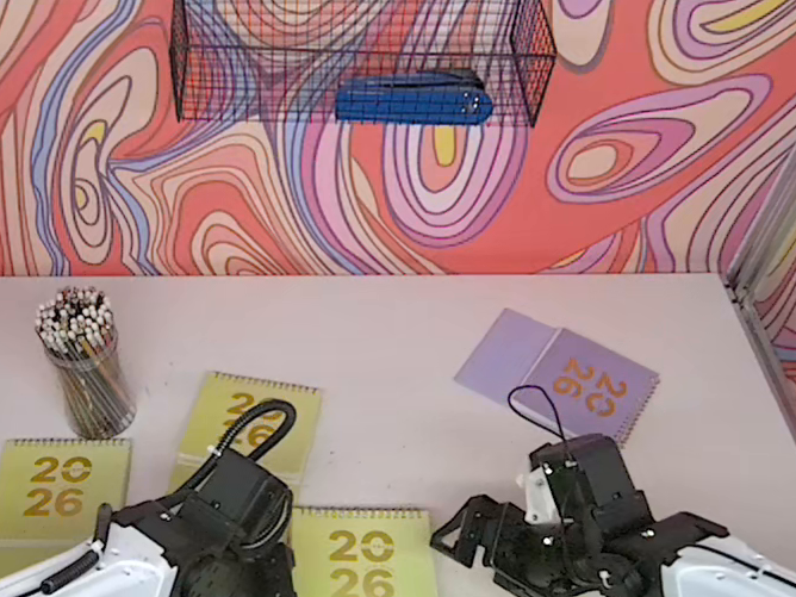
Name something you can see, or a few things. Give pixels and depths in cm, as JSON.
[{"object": "clear cup of coloured pencils", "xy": [78, 327], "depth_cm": 92.7}]
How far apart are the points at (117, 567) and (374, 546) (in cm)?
40.4
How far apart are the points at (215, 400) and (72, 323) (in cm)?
23.3
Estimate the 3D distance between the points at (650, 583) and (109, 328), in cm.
59.4
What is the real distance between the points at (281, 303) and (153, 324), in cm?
18.7
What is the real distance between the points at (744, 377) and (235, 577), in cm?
76.0
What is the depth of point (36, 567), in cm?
54.9
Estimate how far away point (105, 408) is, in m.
1.024
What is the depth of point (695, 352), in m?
1.144
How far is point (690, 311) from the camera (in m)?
1.208
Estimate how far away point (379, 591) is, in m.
0.895
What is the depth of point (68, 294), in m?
0.963
